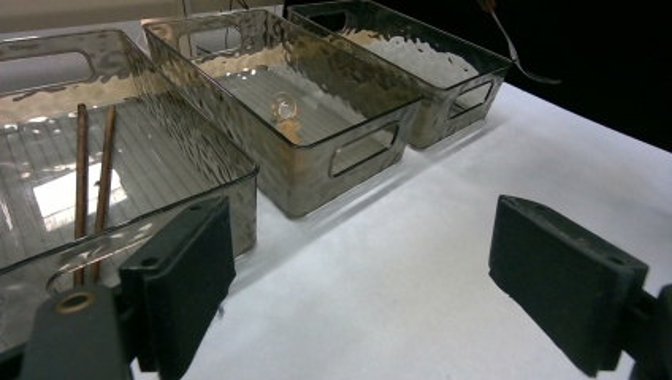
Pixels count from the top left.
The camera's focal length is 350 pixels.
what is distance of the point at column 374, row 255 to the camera 27.2 centimeters
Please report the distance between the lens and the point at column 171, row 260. 6.6 centimeters
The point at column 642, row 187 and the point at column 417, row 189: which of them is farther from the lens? The point at column 642, row 187
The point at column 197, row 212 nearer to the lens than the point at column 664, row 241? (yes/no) Yes
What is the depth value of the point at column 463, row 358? 22.0 centimeters
